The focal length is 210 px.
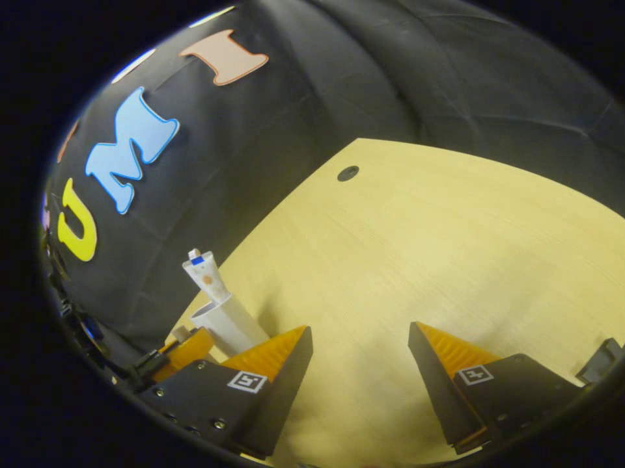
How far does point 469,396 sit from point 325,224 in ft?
1.199

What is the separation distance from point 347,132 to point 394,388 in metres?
0.663

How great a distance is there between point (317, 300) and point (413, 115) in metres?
0.636

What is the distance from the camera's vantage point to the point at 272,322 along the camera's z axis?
32.0 centimetres

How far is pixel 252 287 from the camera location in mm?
421

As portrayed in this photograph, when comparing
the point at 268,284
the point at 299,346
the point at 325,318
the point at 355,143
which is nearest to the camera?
the point at 299,346

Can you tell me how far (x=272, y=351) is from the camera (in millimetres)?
105

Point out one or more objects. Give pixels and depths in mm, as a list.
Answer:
- cup (230, 321): 224 mm

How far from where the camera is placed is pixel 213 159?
0.467 metres

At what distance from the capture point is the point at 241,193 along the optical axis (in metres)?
0.545

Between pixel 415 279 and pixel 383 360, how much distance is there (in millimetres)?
108

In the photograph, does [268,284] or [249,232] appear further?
[249,232]

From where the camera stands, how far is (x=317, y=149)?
56.5cm

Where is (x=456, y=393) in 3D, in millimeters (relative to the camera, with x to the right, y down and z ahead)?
(53, 70, 45)

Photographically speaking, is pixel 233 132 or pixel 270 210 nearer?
pixel 233 132

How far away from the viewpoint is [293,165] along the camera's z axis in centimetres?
56.3

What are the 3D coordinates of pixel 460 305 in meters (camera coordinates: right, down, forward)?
(0.139, 0.076, 0.157)

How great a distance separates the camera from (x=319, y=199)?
0.466 m
